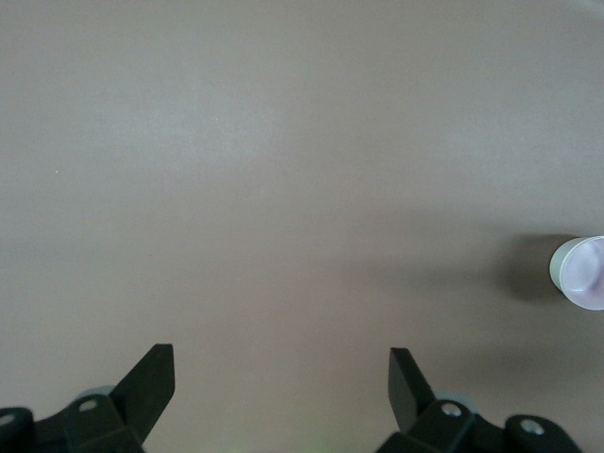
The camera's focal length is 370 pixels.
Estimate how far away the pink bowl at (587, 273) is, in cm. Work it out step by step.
Physical span ≈ 10.6 cm
Edge pixels: (576, 238), (576, 304)
Apparent span = 304 − 238 = 66 px
Depth = focal length × physical span / apparent span = 370 × 10.6 / 66 = 59.4 cm
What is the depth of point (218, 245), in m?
0.622
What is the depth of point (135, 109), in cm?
59.2
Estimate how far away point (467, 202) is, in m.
0.604
